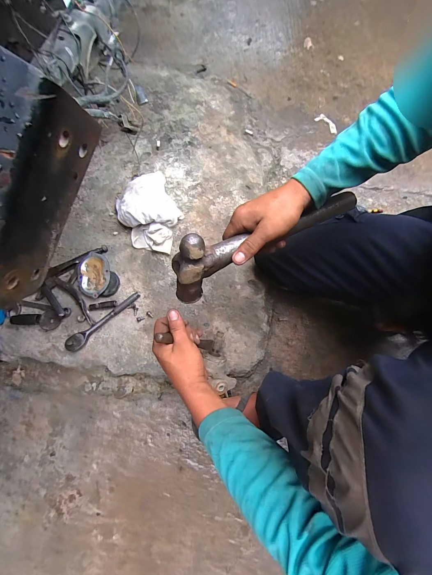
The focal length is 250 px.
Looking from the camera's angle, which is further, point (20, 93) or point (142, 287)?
point (142, 287)

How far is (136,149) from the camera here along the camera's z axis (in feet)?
2.439

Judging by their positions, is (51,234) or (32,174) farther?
(51,234)

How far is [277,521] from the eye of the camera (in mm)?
247

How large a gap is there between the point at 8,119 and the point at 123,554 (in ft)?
2.393

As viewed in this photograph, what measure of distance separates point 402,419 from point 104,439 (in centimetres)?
61.0

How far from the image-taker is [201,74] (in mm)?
868

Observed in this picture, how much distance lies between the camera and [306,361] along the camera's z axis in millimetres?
622

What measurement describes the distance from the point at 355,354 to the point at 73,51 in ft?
2.593

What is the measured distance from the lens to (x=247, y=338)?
1.962ft

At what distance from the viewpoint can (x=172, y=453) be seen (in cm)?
56.4

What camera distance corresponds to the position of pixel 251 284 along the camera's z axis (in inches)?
24.64

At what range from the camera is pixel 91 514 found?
1.736 feet

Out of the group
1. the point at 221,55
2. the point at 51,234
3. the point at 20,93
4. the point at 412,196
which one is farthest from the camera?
the point at 221,55

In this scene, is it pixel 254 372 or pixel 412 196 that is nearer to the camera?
pixel 254 372

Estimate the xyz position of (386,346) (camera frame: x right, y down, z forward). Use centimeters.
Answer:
(42.5, 14.7, 63.5)

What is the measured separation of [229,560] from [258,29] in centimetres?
160.5

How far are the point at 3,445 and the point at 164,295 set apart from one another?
0.482 m

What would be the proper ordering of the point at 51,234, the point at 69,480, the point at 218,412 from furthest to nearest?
the point at 69,480 → the point at 218,412 → the point at 51,234

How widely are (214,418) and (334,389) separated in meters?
0.183

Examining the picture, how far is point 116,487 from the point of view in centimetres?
54.5

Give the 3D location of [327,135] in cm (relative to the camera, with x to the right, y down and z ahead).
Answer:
(36.7, -49.9, 83.5)

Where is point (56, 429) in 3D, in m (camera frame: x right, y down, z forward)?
(-0.361, 0.322, 0.577)
